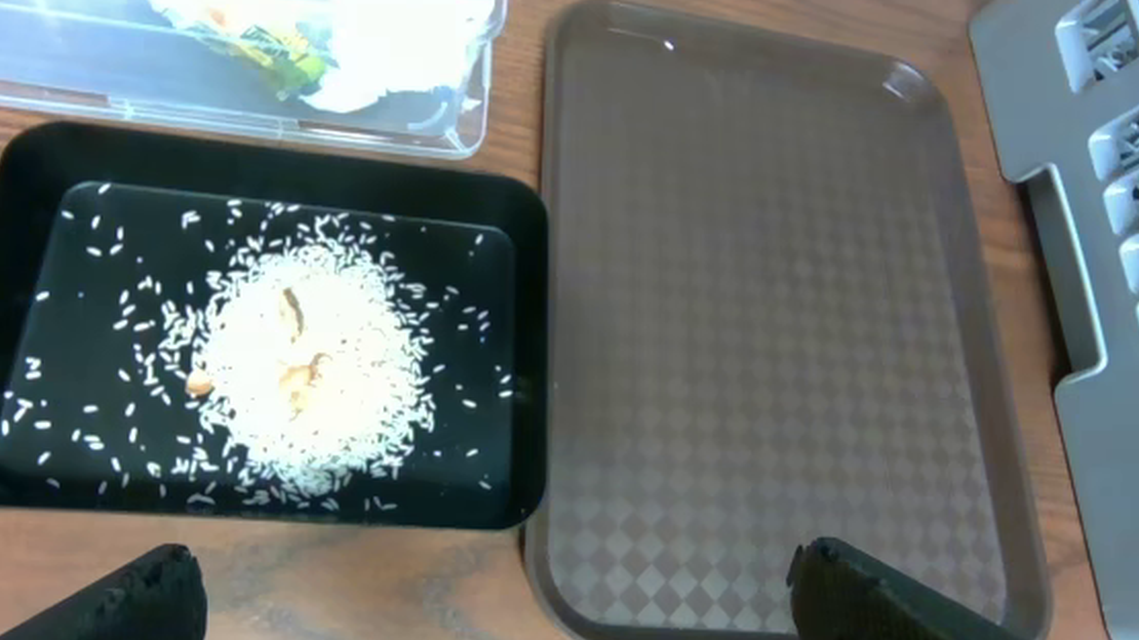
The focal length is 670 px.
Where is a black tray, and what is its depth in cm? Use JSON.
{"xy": [458, 224], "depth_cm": 39.2}
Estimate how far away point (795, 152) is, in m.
0.46
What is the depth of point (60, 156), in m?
0.34
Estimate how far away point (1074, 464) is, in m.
0.41
